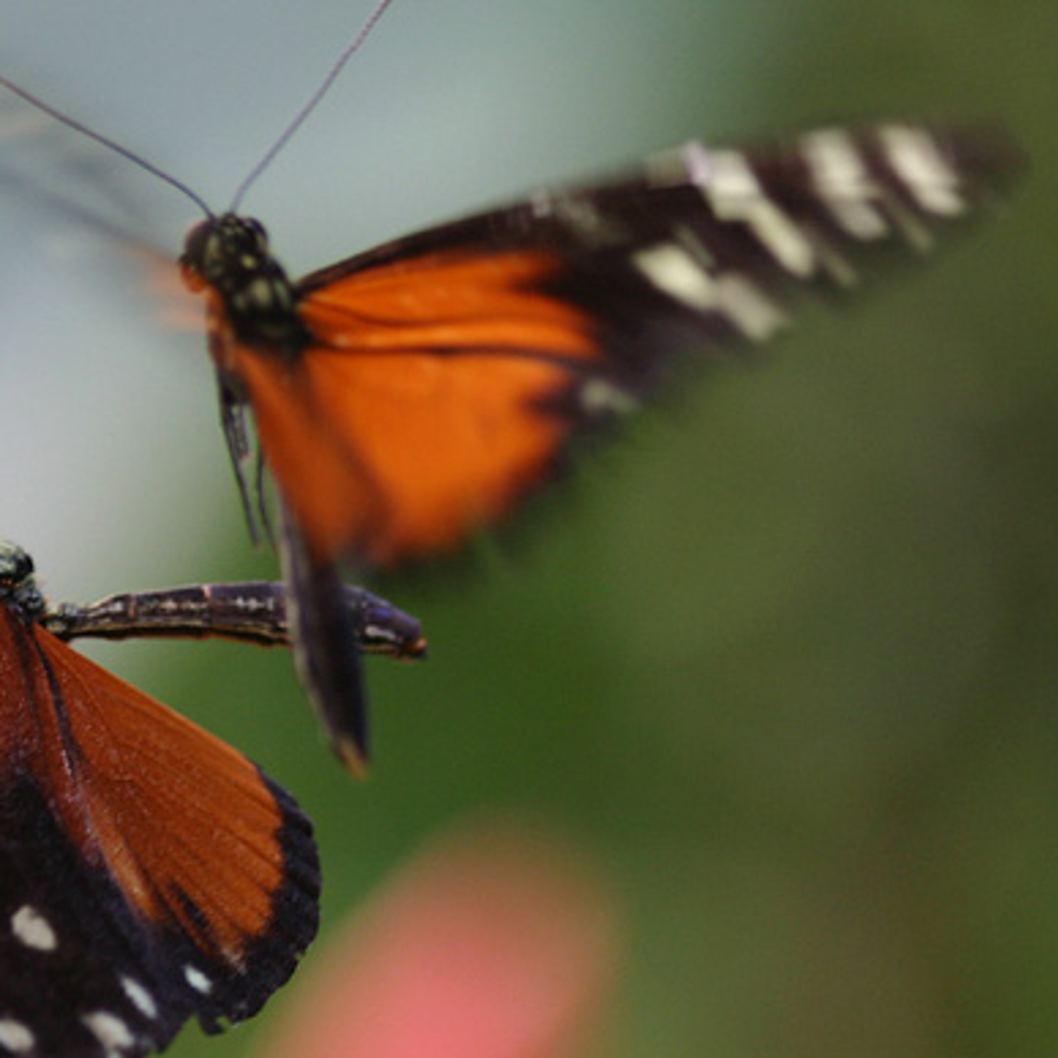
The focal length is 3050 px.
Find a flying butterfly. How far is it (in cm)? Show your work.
Position in the image: (519, 334)
Edge pixels: (233, 456), (1002, 137)
Apparent span = √((1002 − 233)² + (456 − 137)²) = 833 px
Physical span ≈ 4.9 cm
Distance from the camera = focal length × physical span ÷ apparent span = 3050 × 4.9 ÷ 833 = 17.9 cm
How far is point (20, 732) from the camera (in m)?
0.17
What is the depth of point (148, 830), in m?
0.17
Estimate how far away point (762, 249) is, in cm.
17.7
